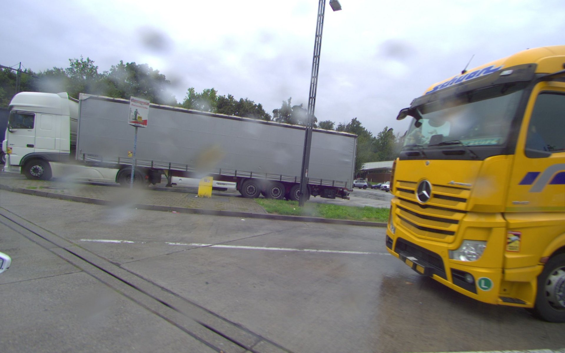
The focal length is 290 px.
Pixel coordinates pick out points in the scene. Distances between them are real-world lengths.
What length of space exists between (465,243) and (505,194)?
771 millimetres

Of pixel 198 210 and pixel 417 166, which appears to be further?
pixel 198 210

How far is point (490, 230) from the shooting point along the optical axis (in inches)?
143

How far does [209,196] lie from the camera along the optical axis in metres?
11.4

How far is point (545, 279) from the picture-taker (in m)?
3.70

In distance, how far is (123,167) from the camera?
46.8 ft

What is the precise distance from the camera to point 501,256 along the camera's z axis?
11.6 ft

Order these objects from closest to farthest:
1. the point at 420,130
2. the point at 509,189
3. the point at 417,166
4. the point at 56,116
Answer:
the point at 509,189 → the point at 417,166 → the point at 420,130 → the point at 56,116

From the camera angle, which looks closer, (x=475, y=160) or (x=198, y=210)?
(x=475, y=160)

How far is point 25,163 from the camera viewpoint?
13071 millimetres

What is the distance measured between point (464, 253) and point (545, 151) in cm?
163

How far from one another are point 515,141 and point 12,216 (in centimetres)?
937

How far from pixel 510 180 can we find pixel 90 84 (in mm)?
37606

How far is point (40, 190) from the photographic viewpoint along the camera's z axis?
32.1 ft

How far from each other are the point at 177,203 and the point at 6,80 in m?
62.6

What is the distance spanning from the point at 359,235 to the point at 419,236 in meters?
3.76

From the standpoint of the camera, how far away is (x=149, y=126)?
1111 cm

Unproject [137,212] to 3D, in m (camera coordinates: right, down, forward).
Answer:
(-4.21, 0.77, 8.36)

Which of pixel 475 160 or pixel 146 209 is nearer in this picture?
pixel 475 160

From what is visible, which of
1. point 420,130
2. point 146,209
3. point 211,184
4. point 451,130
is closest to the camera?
point 420,130

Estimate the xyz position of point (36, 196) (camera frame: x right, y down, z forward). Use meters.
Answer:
(-7.86, 0.38, 9.22)

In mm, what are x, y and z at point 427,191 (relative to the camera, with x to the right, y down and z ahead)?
(2255, 105, 4566)

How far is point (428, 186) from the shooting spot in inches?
180
